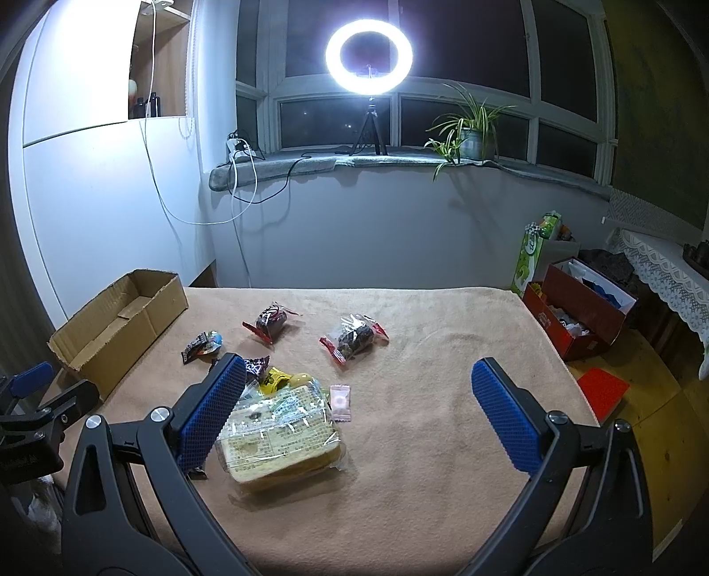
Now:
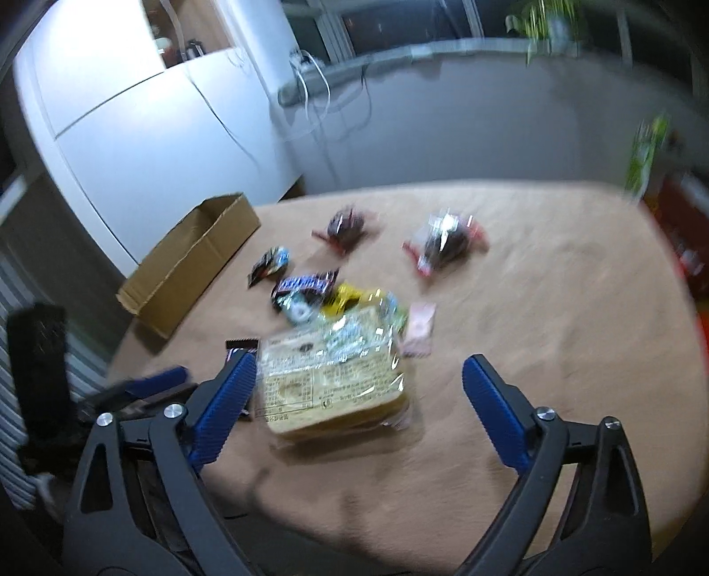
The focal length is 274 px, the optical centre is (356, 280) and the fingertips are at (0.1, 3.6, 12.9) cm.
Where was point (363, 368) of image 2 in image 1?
[308, 428]
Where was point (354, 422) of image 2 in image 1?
[305, 469]
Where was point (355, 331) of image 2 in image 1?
[294, 402]
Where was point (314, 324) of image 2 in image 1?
[256, 399]
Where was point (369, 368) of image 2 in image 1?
[312, 427]
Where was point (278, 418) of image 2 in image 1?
[242, 469]
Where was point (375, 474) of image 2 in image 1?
[327, 508]
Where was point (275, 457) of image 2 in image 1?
[238, 507]
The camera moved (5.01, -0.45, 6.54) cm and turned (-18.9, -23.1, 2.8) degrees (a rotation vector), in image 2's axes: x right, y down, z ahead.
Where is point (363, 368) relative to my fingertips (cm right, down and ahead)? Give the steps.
Match in image 1: (308, 428)
Lens distortion: too large to triangulate
Estimated depth ~ 17.4 cm
Right of the camera ~ 0.4 cm
Down from the camera ~ 5.8 cm
From the fingertips = (right, down, depth) - fingertips = (0.4, 5.8, 17.4) - (0.1, 3.6, 12.9) = (0.3, 2.2, 4.5) cm
Would the fingertips close on that exact spot? no
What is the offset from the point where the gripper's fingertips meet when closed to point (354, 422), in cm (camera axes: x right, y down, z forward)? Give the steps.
Match in image 1: (305, 469)
Lens distortion: too large to triangulate
Estimated depth ~ 16.4 cm
Right of the camera ~ -0.1 cm
Down from the camera ~ 9.4 cm
From the fingertips = (right, down, depth) - fingertips = (-0.1, 9.4, 16.4) - (0.1, 3.6, 12.9) = (-0.2, 5.8, 3.5) cm
Would the fingertips close on that exact spot? no
